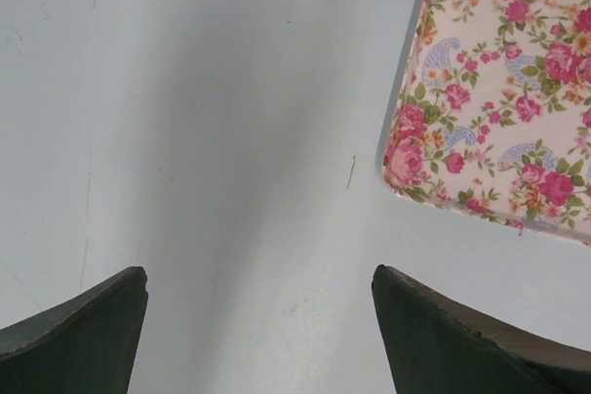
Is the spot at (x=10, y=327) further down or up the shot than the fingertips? down
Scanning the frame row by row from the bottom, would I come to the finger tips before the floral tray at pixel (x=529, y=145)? yes
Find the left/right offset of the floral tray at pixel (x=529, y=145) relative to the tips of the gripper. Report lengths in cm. right by 20.3 centimeters
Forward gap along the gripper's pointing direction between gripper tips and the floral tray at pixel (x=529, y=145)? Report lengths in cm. 16.5 centimeters
